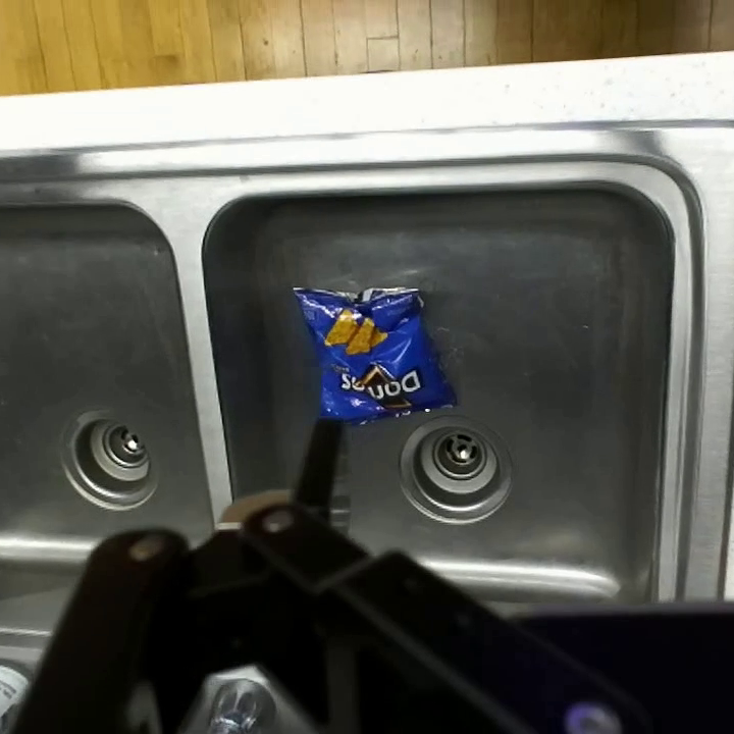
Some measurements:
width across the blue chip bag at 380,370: 4 inches
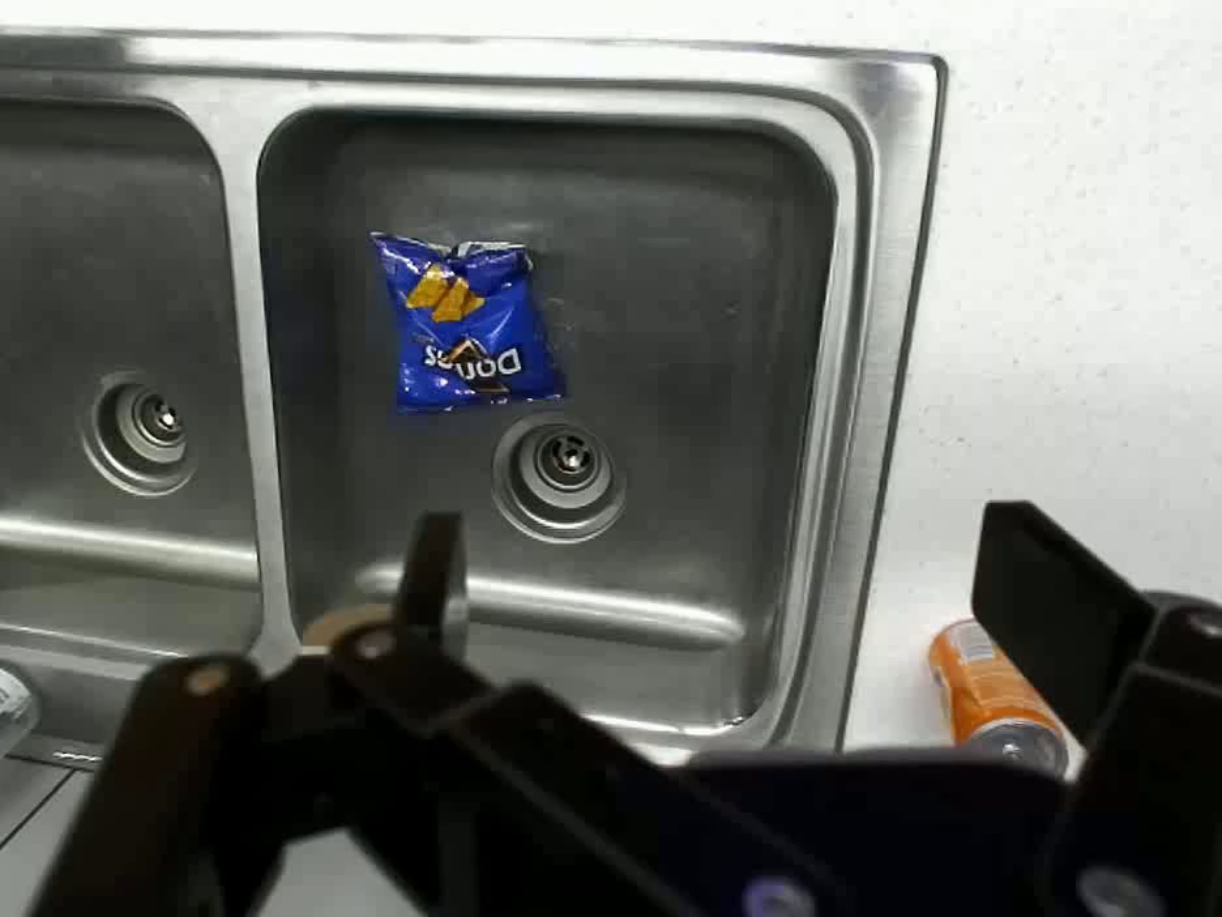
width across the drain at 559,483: 4 inches
